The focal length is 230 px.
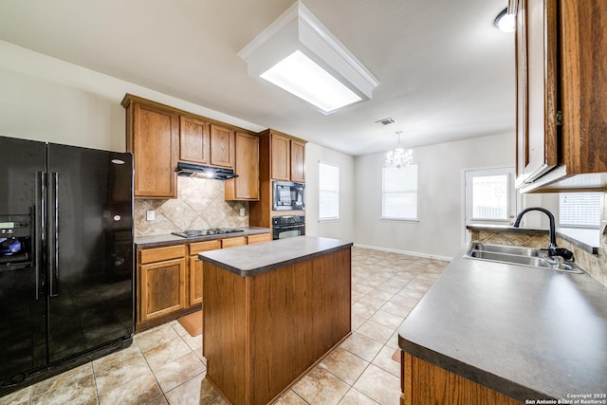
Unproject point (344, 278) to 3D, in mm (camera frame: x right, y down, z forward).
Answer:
(392, 721, 2164)

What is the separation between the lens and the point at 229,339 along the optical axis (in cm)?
147

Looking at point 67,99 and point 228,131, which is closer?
point 67,99

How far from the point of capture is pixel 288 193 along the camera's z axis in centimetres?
398

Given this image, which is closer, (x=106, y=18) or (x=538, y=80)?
(x=538, y=80)

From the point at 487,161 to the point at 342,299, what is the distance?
4.36 m

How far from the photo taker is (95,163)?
1.95m

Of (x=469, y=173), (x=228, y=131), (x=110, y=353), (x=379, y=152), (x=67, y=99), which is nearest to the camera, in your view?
(x=110, y=353)

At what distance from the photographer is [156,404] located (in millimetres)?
1489

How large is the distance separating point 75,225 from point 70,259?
0.27 m

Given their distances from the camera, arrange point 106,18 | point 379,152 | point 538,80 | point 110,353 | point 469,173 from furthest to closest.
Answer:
point 379,152, point 469,173, point 110,353, point 106,18, point 538,80

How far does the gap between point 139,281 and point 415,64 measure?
3.44 metres

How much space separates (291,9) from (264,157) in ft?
7.98

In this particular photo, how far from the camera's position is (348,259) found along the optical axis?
2207 mm

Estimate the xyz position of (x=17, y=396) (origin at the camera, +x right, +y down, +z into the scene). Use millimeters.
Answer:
(-1950, 1326, 1553)

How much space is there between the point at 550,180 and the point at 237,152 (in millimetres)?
3424

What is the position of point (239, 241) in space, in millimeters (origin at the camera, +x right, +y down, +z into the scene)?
(-877, 533, 3119)

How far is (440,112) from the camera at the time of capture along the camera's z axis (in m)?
3.31

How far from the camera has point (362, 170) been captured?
6.22 metres

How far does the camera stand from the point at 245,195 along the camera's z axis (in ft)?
11.9

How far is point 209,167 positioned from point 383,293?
9.88 ft

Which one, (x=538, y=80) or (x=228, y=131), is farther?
(x=228, y=131)

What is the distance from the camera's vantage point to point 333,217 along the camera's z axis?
5.69 m
